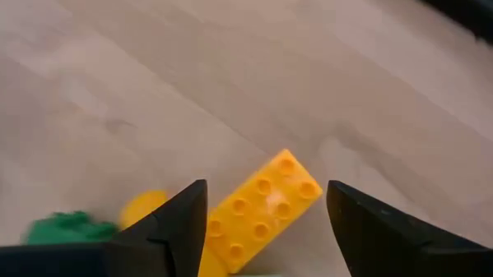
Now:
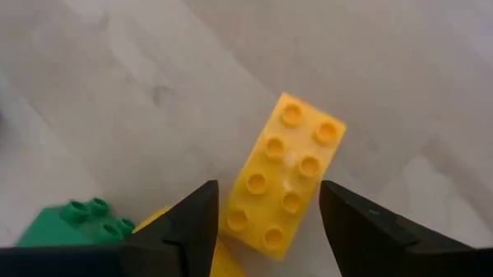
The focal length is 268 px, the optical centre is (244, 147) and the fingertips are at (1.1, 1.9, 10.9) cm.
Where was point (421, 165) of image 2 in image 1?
[333, 145]
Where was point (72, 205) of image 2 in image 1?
[59, 216]
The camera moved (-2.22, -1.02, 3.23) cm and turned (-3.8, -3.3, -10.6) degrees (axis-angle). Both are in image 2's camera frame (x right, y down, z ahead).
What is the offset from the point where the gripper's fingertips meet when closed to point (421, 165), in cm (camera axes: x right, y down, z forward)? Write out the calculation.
Same point in image 1: (333, 145)
Lens distortion: small
Without the rotation = (333, 145) rotated by (3.8, 3.3, 10.6) degrees = (351, 145)
Shift in x = 351 - 421 = -70 px
Pixels from centre = 351 - 244 = 107 px
Depth = (focal length · move right - pixels from centre · move ahead) / shift = (268 · (-2.22) - 107 · 3.23) / (-70) = (-594.96 - 345.61) / (-70) = -940.57 / (-70) = 13.4 cm
Right of the camera = (x - centre x) · depth / focal length = (421 - 244) · 13.4 / 268 = 8.9 cm
Down from the camera = (y - centre y) · depth / focal length = (165 - 147) · 13.4 / 268 = 0.9 cm
Offset = (right, down, depth) - fingertips = (8.9, 0.9, 13.4) - (1.1, 1.9, 10.9) = (7.8, -1.0, 2.5) cm
Is that point where the fingertips would close? no
